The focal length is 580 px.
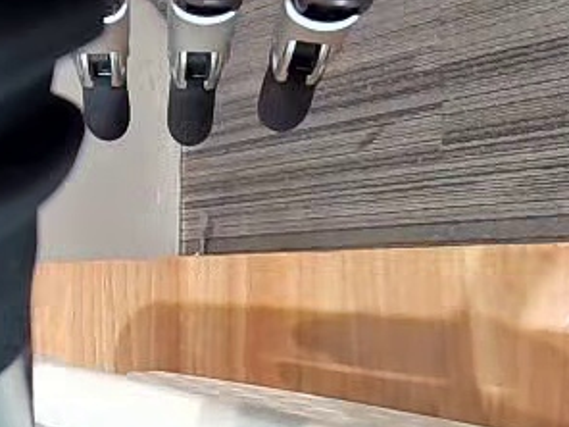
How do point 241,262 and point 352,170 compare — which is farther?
point 352,170

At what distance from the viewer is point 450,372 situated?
231mm

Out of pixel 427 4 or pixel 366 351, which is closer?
pixel 366 351

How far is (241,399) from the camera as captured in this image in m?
0.159

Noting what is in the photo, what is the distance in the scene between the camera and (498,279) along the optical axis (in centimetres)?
22.5

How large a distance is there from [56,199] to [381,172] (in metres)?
0.396

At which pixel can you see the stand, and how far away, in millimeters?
[439,326], 234 millimeters

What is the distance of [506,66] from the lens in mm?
653

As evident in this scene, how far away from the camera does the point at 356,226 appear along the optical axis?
0.741 metres

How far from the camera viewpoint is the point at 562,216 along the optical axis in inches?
24.62

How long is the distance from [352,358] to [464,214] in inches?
18.05

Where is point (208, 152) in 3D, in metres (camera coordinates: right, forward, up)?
(-0.112, 0.853, 0.090)

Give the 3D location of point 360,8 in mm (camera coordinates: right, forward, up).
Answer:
(14, 113, 39)

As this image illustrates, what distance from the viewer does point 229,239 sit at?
82.9 centimetres

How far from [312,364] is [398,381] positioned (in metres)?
0.037

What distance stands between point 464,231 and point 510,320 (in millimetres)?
468

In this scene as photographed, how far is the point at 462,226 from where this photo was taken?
67.7cm

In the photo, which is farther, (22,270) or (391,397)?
(391,397)
